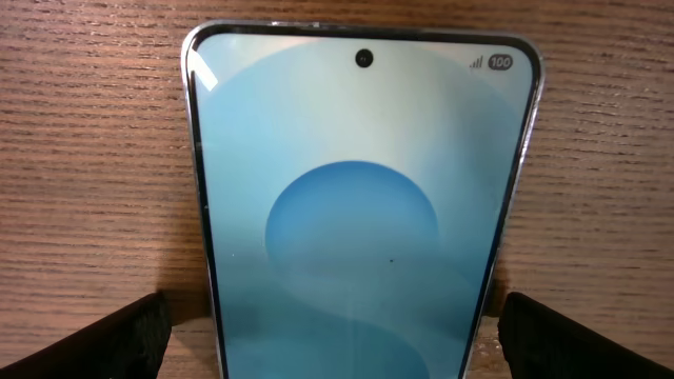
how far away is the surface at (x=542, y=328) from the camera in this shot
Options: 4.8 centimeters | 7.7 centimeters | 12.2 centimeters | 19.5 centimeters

7.7 centimeters

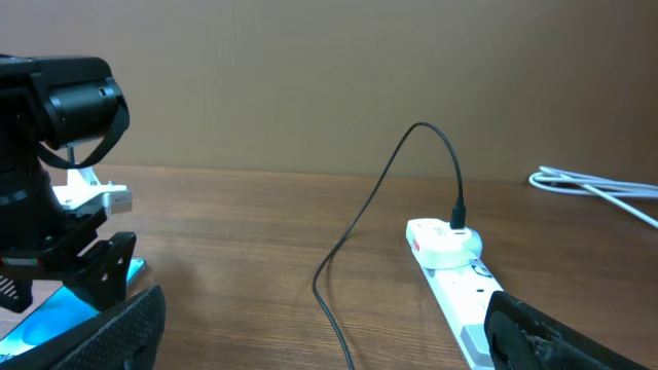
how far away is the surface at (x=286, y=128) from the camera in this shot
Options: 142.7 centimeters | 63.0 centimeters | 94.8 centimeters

63.0 centimeters

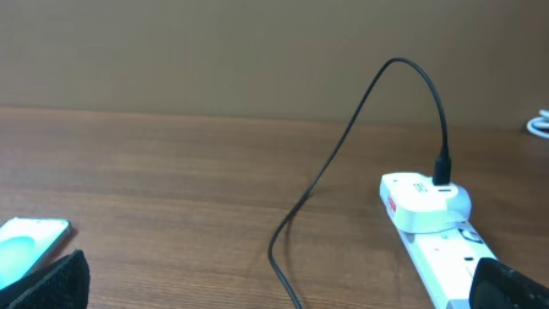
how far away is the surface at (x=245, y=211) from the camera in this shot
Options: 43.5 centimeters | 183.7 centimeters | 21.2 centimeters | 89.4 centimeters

43.5 centimeters

